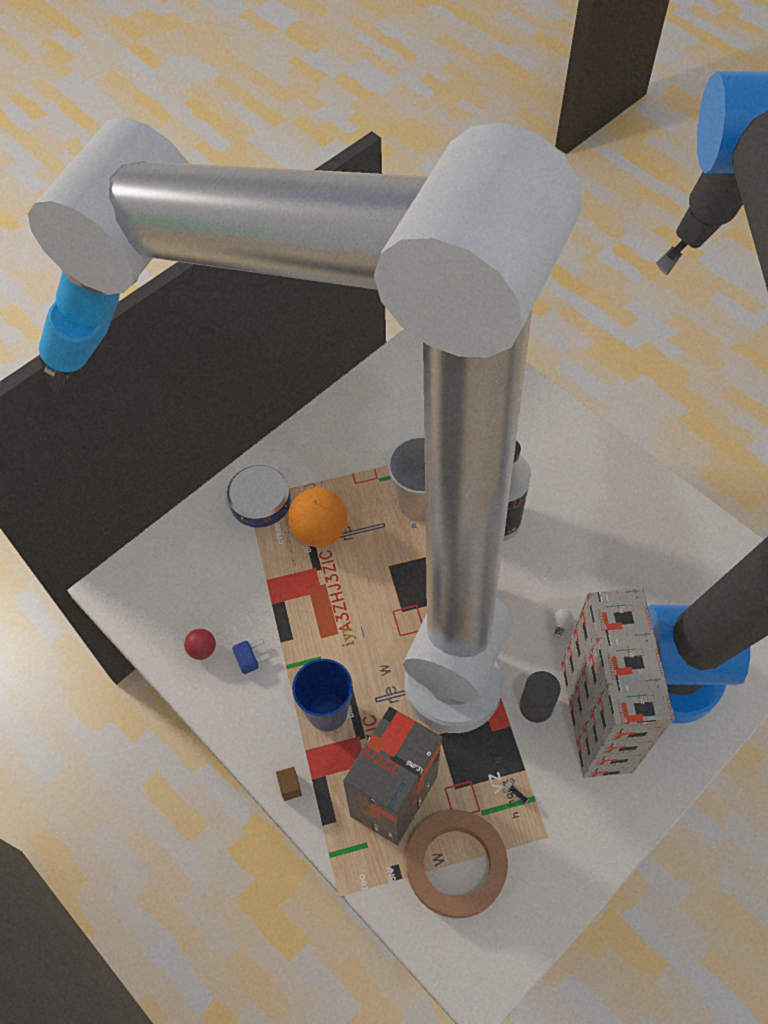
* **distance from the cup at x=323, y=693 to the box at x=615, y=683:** 0.38 metres
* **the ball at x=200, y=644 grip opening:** 0.04 metres
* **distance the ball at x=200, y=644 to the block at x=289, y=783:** 0.21 metres
